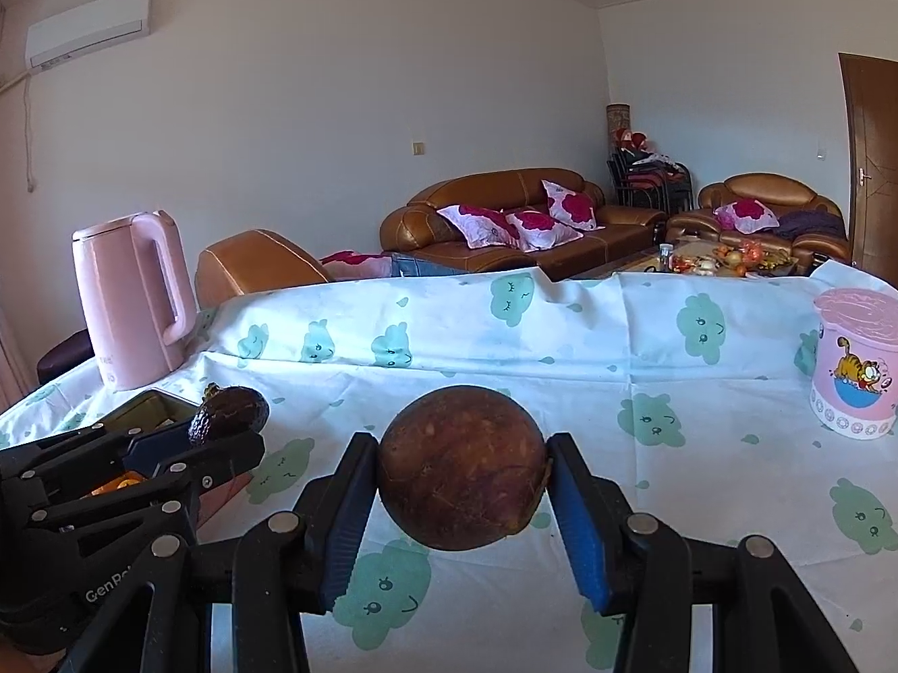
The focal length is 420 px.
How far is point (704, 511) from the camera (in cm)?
18.1
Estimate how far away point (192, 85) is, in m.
1.651
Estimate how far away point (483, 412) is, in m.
0.107
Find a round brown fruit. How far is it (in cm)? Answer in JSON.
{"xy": [463, 468], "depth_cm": 9.8}
